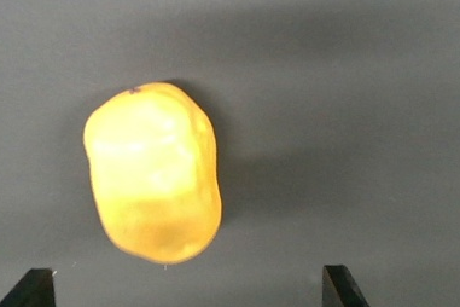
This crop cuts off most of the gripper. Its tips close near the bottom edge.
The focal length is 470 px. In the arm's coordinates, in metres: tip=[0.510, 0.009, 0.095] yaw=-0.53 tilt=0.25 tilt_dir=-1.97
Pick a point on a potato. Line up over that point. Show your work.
Potato: pixel (153, 172)
Spot straight below the gripper: (193, 211)
Gap right in the picture ~ -0.017 m
Gap up in the picture ~ 0.021 m
Picture right, in the arm's axes = (cos(yaw), sin(yaw)) = (cos(-0.53), sin(-0.53)) = (0.863, -0.506)
Picture up, in the arm's axes = (-sin(yaw), cos(yaw)) = (0.506, 0.863)
Move = gap right * picture right + gap up * picture up = -0.017 * (0.863, -0.506) + 0.021 * (0.506, 0.863) = (-0.004, 0.027) m
Goal = tip + move = (0.510, 0.009) + (-0.004, 0.027) = (0.506, 0.036) m
Length of the move = sqrt((-0.004)**2 + 0.027**2) = 0.027 m
Lined up already (within 0.02 m)? 0.027 >= 0.02, so no
